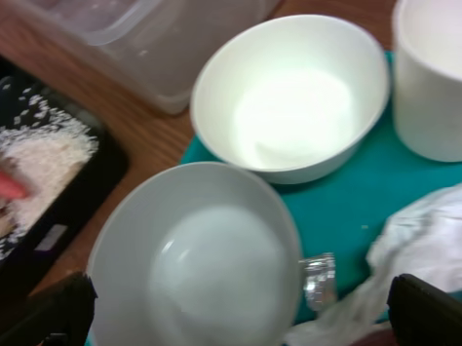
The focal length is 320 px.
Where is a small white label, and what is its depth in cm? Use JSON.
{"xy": [54, 234], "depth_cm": 22.9}
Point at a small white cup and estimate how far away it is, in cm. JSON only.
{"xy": [289, 96], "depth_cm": 24.1}
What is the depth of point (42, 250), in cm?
22.8
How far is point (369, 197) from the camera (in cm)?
19.6
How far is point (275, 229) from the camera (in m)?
0.189
